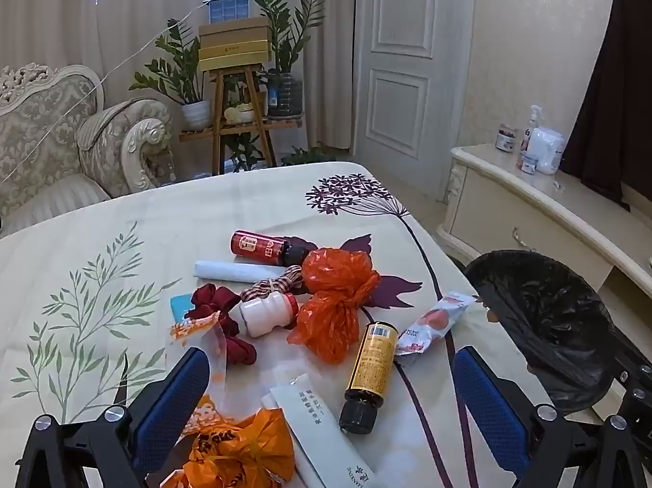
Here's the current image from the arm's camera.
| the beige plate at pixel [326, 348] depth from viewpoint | Not in the image. |
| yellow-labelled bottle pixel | [372, 376] |
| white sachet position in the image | [331, 448] |
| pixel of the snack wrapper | [432, 323] |
